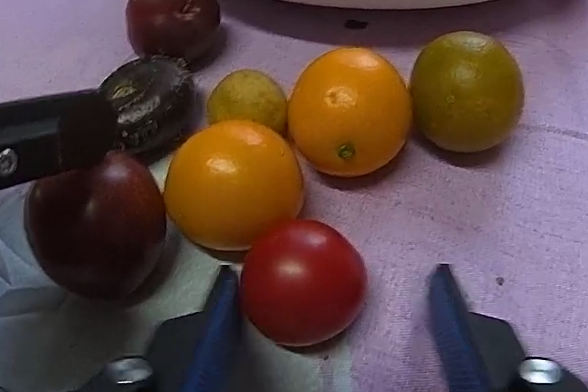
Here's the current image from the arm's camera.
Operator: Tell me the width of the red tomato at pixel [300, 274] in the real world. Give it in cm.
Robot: I'd estimate 3.0 cm.
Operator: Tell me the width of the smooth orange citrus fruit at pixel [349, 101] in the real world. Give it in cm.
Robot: I'd estimate 3.5 cm.
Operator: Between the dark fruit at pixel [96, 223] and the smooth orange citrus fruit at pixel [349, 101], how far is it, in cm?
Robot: approx 7.5 cm
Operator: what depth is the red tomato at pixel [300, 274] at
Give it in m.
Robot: 0.107 m, roughly.
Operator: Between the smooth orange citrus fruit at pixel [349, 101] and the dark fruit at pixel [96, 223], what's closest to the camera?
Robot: The dark fruit, by the look of it.
